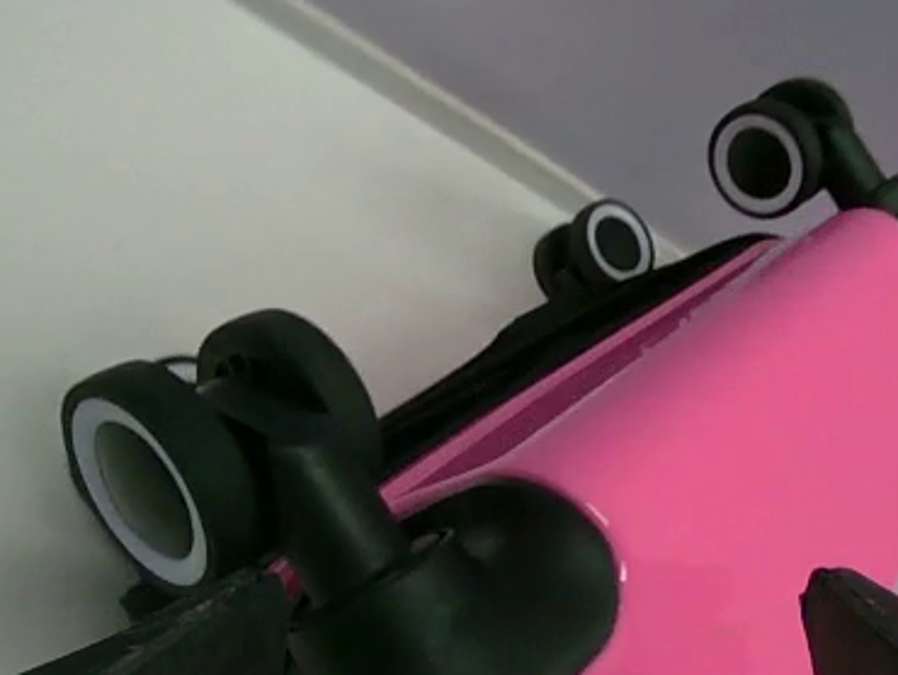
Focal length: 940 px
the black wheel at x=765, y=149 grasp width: 5.6 cm
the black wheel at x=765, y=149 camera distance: 43.8 cm
